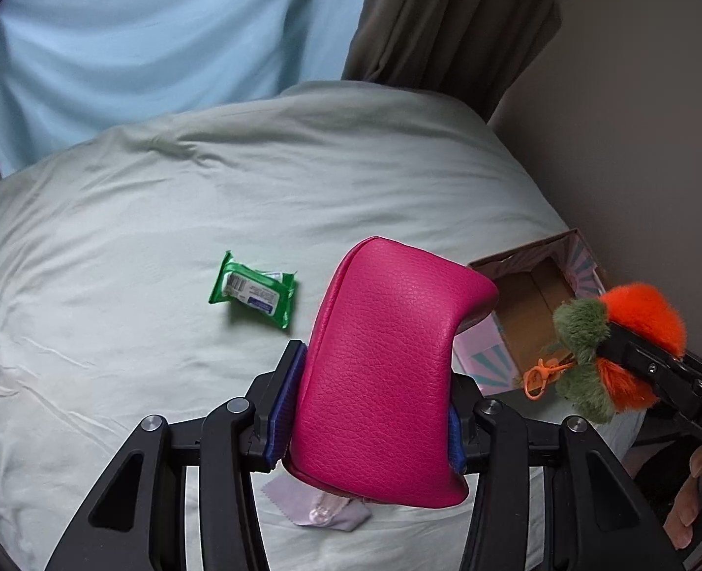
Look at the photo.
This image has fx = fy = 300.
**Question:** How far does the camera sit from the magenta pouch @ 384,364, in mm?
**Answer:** 84 mm

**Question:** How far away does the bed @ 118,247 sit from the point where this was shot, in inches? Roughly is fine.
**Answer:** 14 in

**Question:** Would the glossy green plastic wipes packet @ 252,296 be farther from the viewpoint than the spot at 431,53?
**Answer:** no

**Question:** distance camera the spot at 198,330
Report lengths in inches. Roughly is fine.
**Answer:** 13 in

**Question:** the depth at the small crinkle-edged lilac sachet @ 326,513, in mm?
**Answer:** 266 mm

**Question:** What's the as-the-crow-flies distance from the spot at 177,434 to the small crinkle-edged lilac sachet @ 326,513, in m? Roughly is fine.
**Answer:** 0.29 m

